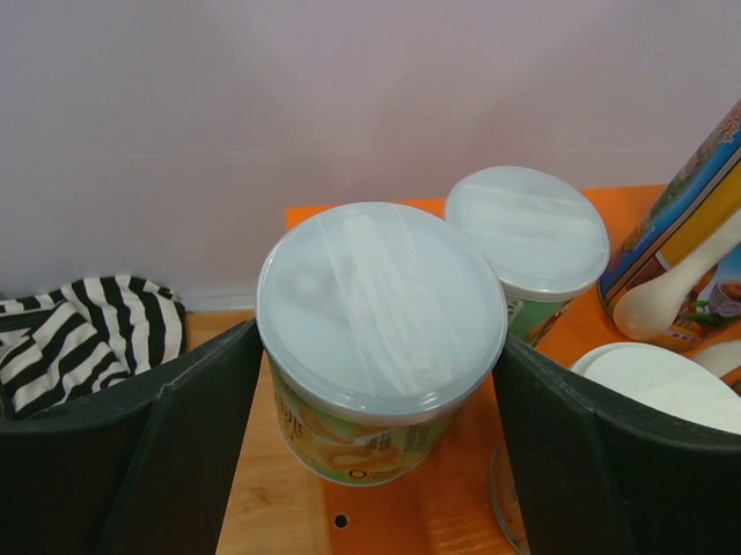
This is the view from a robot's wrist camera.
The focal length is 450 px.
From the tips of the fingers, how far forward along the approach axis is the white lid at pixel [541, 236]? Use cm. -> 4.7 cm
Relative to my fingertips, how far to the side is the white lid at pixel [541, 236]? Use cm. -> right: 6.4 cm
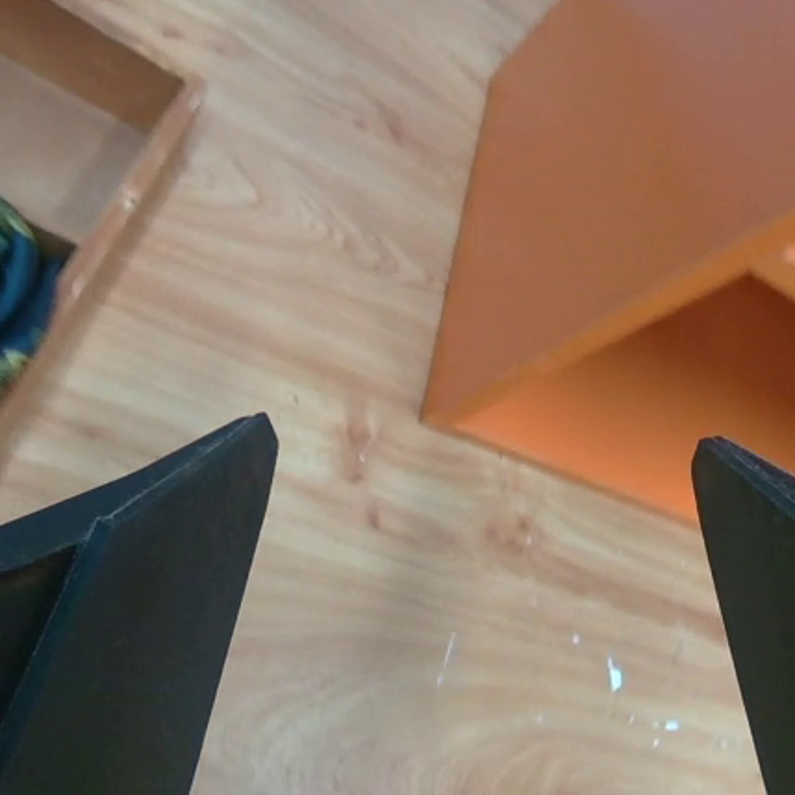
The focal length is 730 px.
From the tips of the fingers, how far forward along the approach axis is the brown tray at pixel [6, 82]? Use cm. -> 17.6 cm
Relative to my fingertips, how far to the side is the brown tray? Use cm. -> left: 19.1 cm
